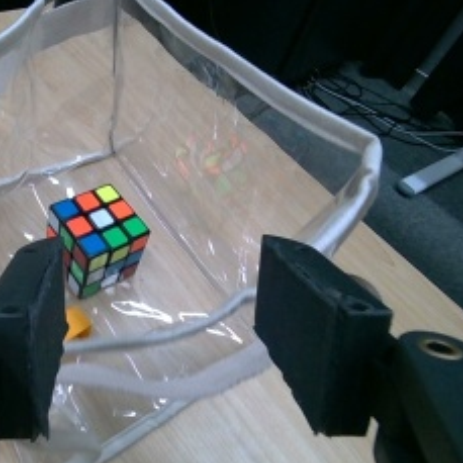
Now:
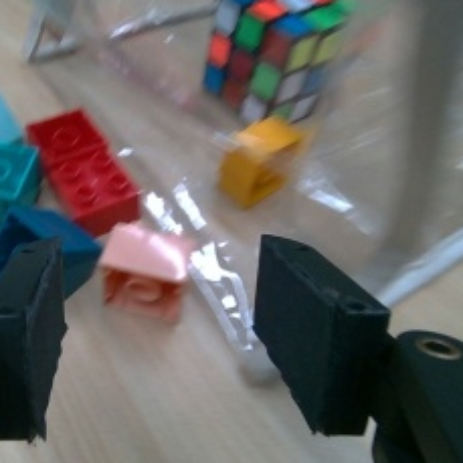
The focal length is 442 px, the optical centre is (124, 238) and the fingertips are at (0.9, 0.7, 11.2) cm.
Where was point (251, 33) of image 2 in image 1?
[67, 241]
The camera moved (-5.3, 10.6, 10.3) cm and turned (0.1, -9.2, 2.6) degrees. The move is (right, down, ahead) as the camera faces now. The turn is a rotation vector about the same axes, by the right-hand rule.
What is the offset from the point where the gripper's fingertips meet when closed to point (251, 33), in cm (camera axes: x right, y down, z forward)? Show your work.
Match in image 1: (67, 241)
Lens distortion: small
Corrected for the turn = (67, 241) rotated by (-0.1, 9.2, -2.6) degrees = (138, 243)
Shift in y = 243 - 33 = 210 px
Pixels from centre = 243 - 238 = 5 px
Depth = (focal length × move down - pixels from centre × move ahead) / shift = (442 × 10.6 - 5 × 10.3) / 210 = (4685.2 - 51.5) / 210 = 4633.7 / 210 = 22.1 cm
Right of the camera ≈ 6.4 cm
Down from the camera ≈ -10.4 cm
Offset = (right, down, depth) - fingertips = (6.4, -10.4, 22.1) - (0.9, 0.7, 11.2) = (5.5, -11.1, 10.9) cm
Between the fingers? no
